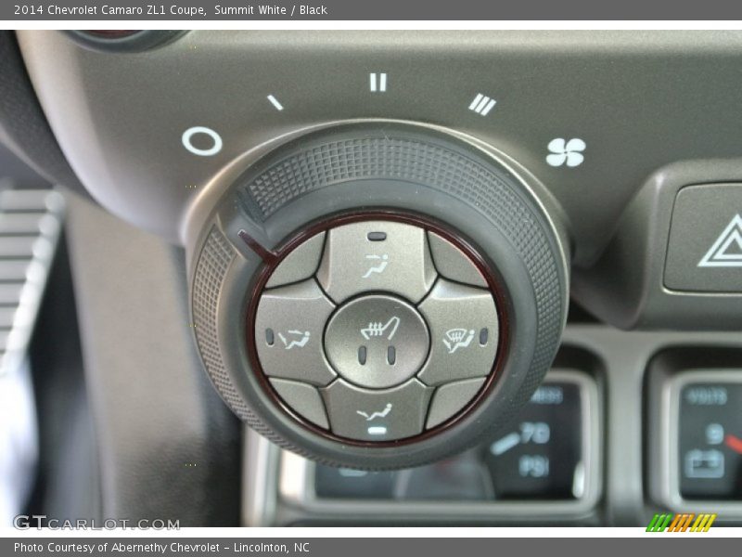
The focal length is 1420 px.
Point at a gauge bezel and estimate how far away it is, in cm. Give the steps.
Position in the image: (576, 508)
Opposite edges: (284, 502), (601, 455)
Apparent size = √((601 − 284)² + (502 − 455)²) = 320 px
True size ≈ 8.0 cm
Depth = focal length × true size ÷ apparent size = 1420 × 8.0 ÷ 320 = 35.5 cm
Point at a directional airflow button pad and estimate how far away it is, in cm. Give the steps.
Position in the image: (377, 330)
Opposite edges: (253, 331), (498, 330)
Apparent size = √((498 − 253)² + (331 − 330)²) = 245 px
True size ≈ 4.8 cm
Depth = focal length × true size ÷ apparent size = 1420 × 4.8 ÷ 245 = 27.8 cm
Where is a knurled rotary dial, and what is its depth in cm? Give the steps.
Position in the image: (376, 291)
Opposite edges: (192, 288), (565, 293)
Apparent size = √((565 − 192)² + (293 − 288)²) = 373 px
True size ≈ 7.3 cm
Depth = focal length × true size ÷ apparent size = 1420 × 7.3 ÷ 373 = 27.8 cm
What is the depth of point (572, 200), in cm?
29.6
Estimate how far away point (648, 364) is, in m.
0.355
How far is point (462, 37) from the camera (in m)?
0.273
